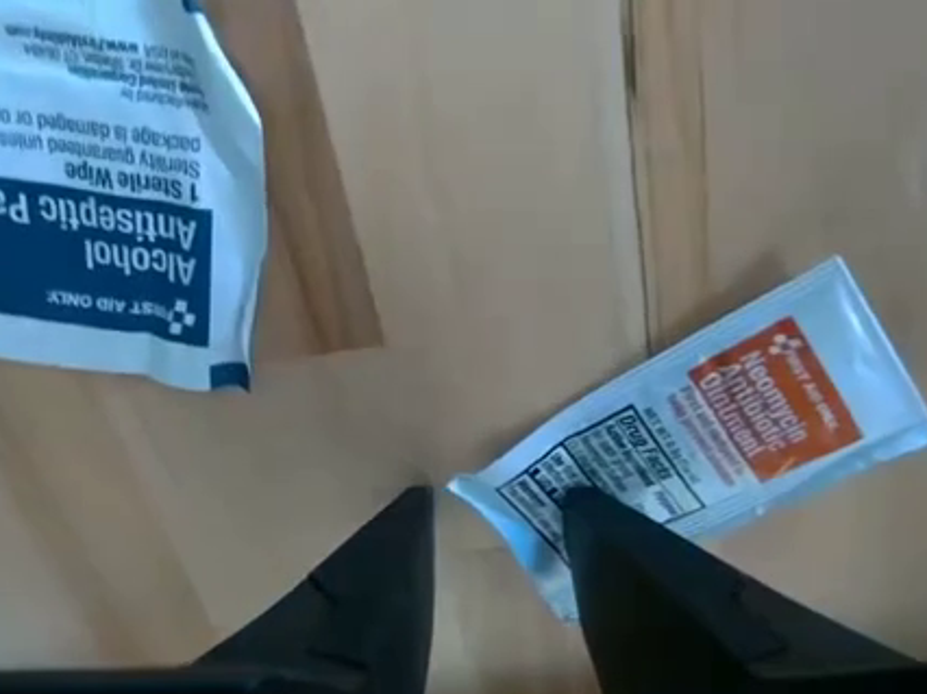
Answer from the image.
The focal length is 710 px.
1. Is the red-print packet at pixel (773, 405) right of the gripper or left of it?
right
